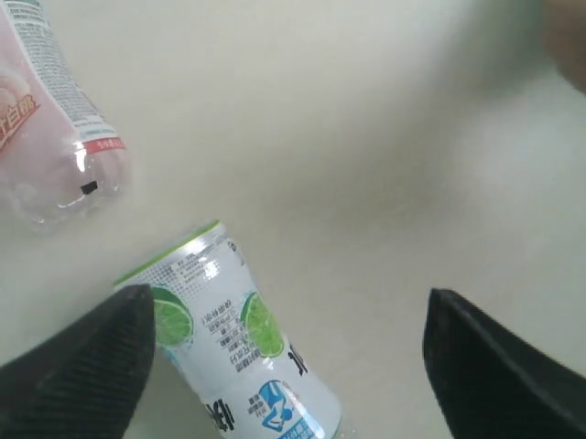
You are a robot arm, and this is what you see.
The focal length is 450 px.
I'd like to know which is nearer the camera: pixel (383, 101) or pixel (76, 191). Answer in JSON.

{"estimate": "pixel (76, 191)"}

Measure the straight-line distance from pixel (410, 208) to pixel (404, 164). In centimetres, please. Answer in JSON.

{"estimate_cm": 3.3}

camera to pixel (501, 222) distance pls
In centimetres, please. Answer in JSON.

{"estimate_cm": 34.8}

Nearer to camera: pixel (560, 300), or pixel (260, 269)? Answer in JSON.

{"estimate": "pixel (260, 269)"}

